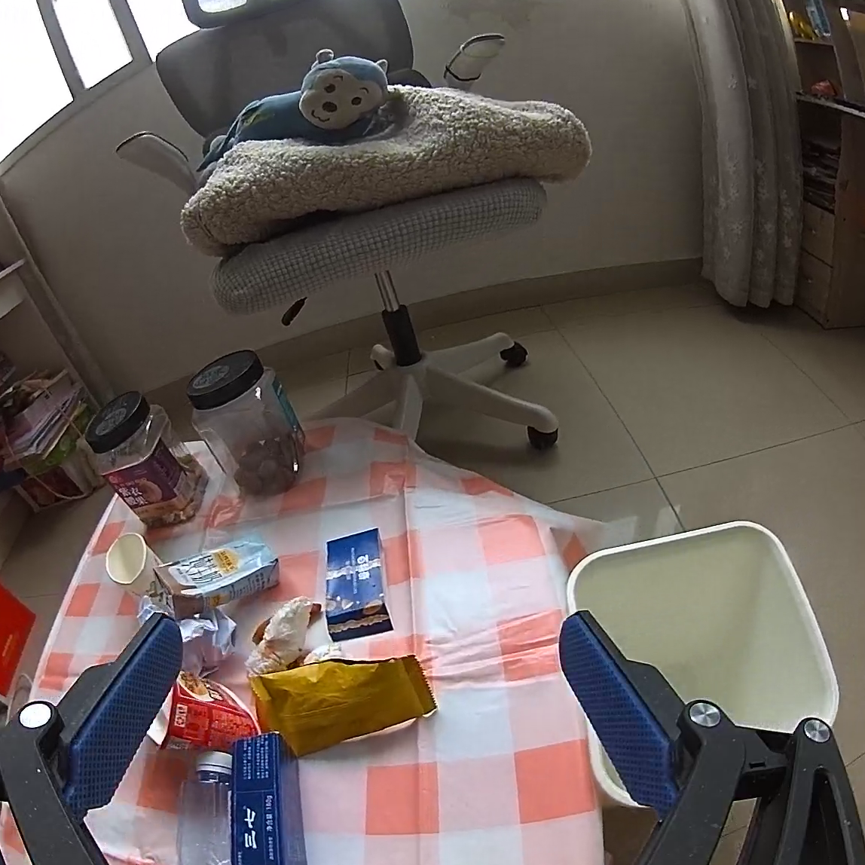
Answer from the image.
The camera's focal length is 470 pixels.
If you push the torn red carton seen at (x=200, y=721) toward the centre of the photo, on which side of it are you, right or left?
[A] right [B] left
=> [B] left
Would the milk carton seen at (x=223, y=574) sit on the left once the photo is rotated through 180 degrees?
[A] no [B] yes
=> [A] no
